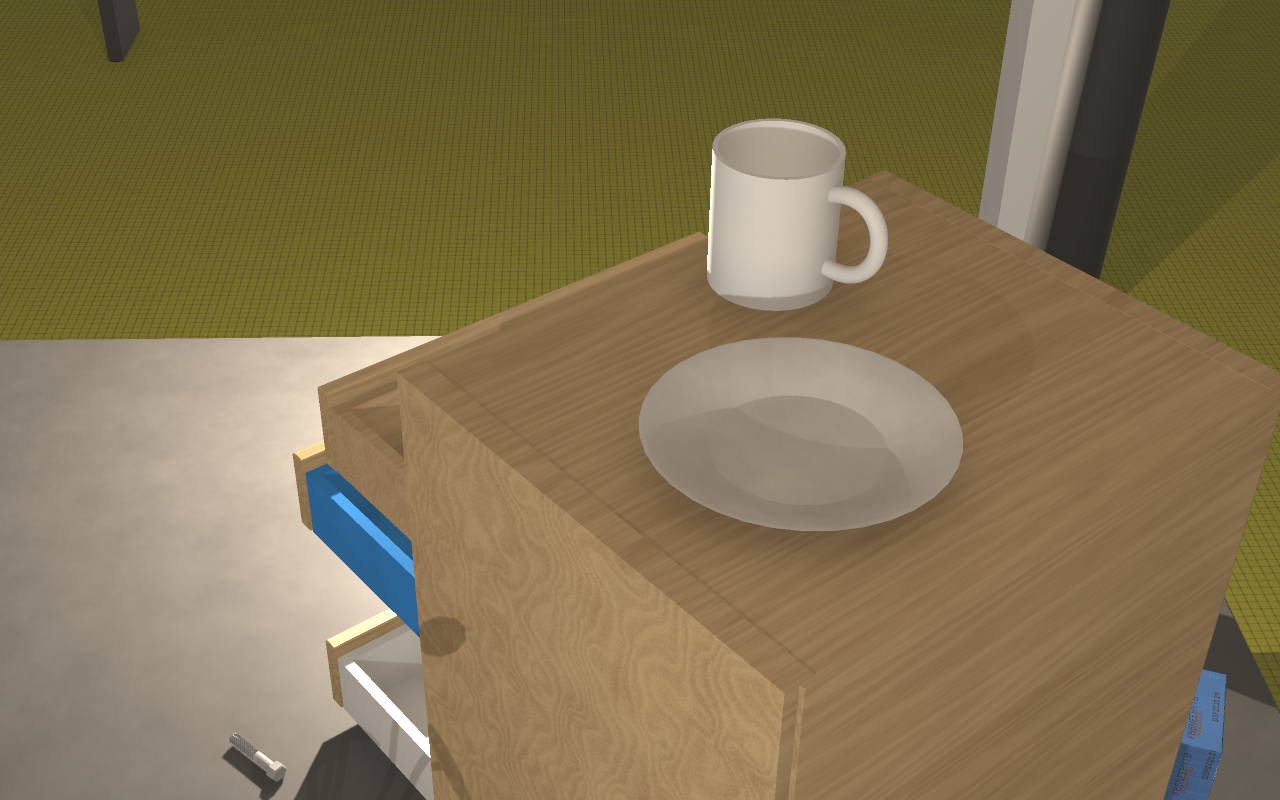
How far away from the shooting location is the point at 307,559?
1425 millimetres

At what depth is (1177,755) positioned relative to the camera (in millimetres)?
1107

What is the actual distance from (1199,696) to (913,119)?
2.714m

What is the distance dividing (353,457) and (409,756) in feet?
0.831

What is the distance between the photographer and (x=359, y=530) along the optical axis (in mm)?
1097

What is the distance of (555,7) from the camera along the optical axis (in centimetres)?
420.3

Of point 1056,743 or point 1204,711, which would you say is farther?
point 1204,711

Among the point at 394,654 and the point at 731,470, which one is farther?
the point at 394,654

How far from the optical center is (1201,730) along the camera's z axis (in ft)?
3.644

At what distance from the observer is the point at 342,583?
140.0cm

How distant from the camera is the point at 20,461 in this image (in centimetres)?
153.0

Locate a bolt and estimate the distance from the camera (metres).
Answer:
(271, 766), 1.218 metres

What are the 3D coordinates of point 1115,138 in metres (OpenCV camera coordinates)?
(0.331, -0.182, 1.145)

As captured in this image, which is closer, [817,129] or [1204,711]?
[817,129]

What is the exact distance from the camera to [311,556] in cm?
142.8

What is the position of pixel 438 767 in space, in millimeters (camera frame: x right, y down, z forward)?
(-130, 237, 1061)

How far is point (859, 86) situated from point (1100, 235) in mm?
2725

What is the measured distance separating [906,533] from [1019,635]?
0.087 m
